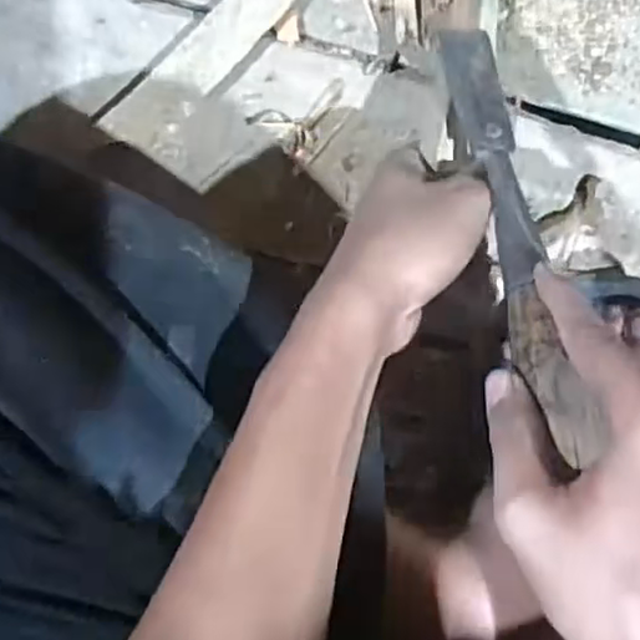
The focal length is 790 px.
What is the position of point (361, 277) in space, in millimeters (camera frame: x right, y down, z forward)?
(19, -20, 356)

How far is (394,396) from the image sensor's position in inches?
20.30

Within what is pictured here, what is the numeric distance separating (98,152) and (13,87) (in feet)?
0.215

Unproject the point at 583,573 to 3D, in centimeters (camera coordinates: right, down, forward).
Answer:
(9.3, 8.8, 28.5)

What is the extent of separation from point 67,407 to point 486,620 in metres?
0.225

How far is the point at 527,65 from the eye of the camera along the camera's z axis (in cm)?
47.5

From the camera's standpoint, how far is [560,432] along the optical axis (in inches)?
12.84

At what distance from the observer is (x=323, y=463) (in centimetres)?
33.4

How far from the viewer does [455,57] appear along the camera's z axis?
40.4 centimetres

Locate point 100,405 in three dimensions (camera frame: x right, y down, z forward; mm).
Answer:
(-86, 32, 328)

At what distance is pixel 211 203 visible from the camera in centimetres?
48.6

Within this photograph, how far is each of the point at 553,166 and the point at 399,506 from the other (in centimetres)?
23.1

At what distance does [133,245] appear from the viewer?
35.9cm

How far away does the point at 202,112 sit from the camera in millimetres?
472

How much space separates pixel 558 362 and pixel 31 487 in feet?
0.703

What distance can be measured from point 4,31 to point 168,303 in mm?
228

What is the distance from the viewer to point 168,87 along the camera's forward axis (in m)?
0.467
